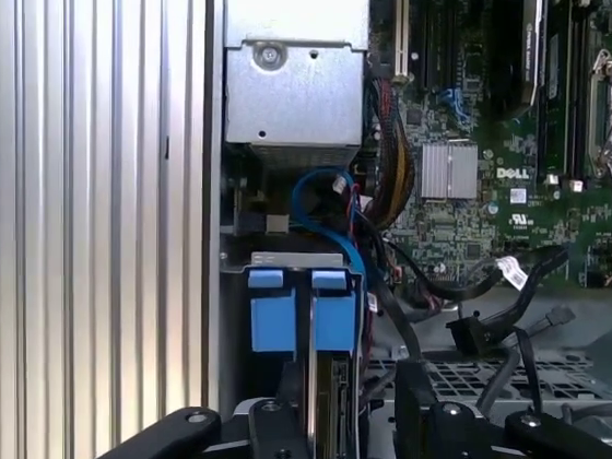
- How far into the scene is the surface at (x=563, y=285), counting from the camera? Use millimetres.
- 345mm
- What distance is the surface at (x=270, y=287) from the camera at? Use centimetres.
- 21.0cm
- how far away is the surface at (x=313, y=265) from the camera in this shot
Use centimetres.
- 20.9cm
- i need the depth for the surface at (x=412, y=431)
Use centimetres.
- 11.7cm
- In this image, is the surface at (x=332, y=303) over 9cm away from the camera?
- yes
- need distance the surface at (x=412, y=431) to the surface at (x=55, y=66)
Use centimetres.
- 39.6cm
